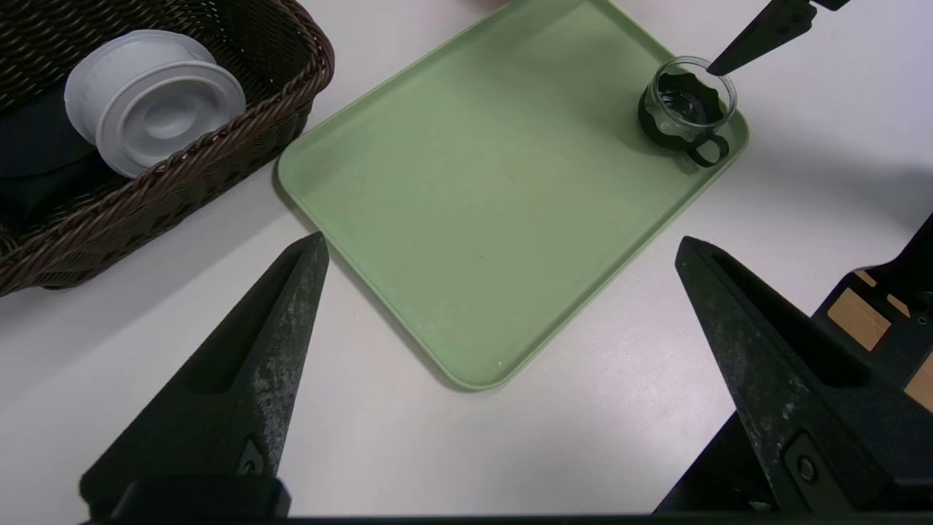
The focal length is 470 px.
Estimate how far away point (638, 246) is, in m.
0.409
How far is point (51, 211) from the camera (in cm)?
35.9
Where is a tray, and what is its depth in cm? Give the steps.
Position in the image: (487, 188)
Edge pixels: (419, 61), (618, 271)
Size in pixels = √((618 - 419)² + (271 - 61)²) = 289 px
Actual size ≈ 27.0 cm
Distance = focal length × actual size / size in pixels = 470 × 27.0 / 289 = 43.9 cm
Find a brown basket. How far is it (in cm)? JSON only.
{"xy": [264, 39], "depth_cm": 38.0}
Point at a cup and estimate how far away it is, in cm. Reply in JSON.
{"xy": [688, 100], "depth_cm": 44.7}
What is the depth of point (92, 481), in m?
0.061
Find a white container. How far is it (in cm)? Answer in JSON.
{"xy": [154, 95], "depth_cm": 30.4}
